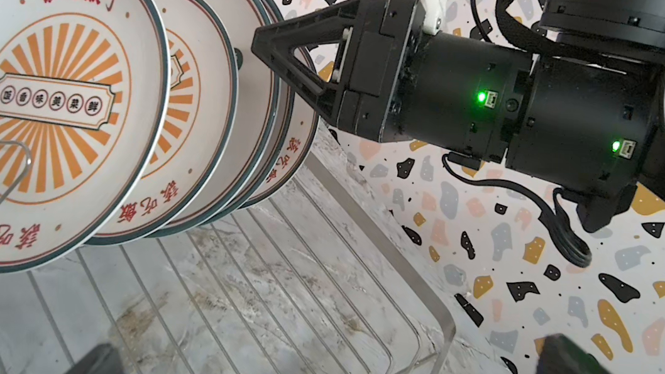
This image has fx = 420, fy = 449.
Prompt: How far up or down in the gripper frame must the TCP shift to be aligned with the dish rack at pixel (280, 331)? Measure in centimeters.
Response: down by 23.2 cm

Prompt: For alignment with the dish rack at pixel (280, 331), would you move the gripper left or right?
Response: left

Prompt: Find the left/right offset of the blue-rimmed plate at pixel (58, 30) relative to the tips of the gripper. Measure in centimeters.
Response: left by 16.8 cm

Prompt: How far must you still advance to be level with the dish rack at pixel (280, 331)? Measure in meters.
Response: ~0.199 m

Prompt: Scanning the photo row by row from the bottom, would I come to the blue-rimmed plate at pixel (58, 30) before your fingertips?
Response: no

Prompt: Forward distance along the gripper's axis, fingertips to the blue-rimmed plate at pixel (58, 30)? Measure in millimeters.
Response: ~205 mm

